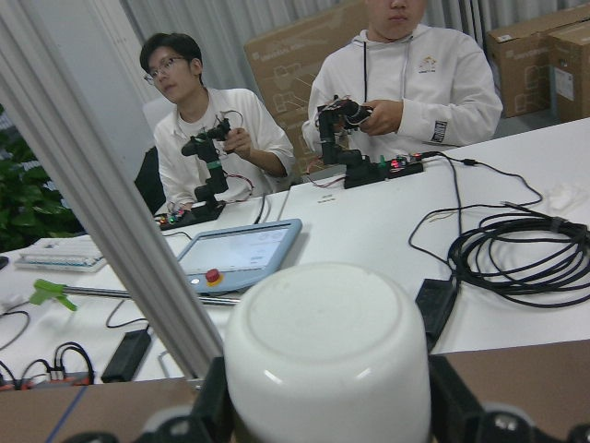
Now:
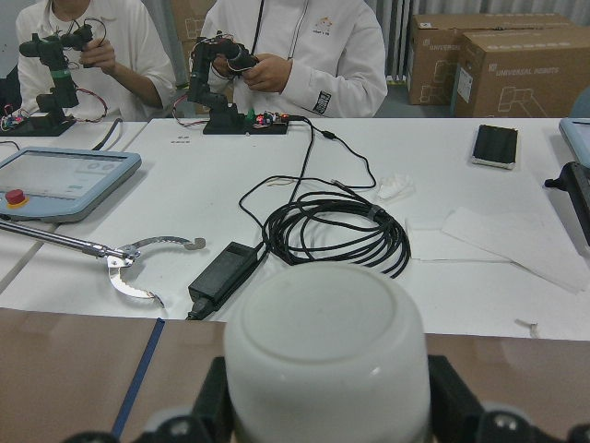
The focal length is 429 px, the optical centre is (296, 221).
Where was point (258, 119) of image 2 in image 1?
[393, 164]
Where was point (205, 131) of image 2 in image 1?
[345, 186]
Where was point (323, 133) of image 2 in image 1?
[463, 162]
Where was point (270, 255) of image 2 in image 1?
[464, 285]
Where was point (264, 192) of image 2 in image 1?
[428, 228]
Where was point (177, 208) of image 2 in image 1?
[351, 259]
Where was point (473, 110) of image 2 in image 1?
[581, 106]
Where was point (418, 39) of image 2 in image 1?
[500, 53]
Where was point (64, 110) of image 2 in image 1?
[216, 196]
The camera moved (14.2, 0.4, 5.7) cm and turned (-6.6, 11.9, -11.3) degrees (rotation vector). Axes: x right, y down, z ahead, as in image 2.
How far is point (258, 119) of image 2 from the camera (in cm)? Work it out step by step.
Same point in image 1: (393, 164)
Lens distortion: small
Without the rotation = (393, 164) rotated by (6.6, -11.9, 11.3) degrees = (318, 127)
Shift in x = 318 - 258 = 60 px
Pixels from centre = 318 - 296 = 22 px
Depth = (focal length · move right - pixels from centre · move ahead) / shift = (429 · 14.2 - 22 · 5.7) / 60 = (6091.8 - 125.4) / 60 = 5966.4 / 60 = 99.4 cm
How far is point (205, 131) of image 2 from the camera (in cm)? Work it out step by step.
Same point in image 1: (345, 186)
Lens distortion: small
Without the rotation = (345, 186) rotated by (6.6, -11.9, 11.3) degrees = (267, 138)
Shift in x = 267 - 205 = 62 px
Pixels from centre = 267 - 296 = -29 px
Depth = (focal length · move right - pixels from centre · move ahead) / shift = (429 · 14.2 - (-29) · 5.7) / 62 = (6091.8 - (-165.3)) / 62 = 6257.1 / 62 = 100.9 cm
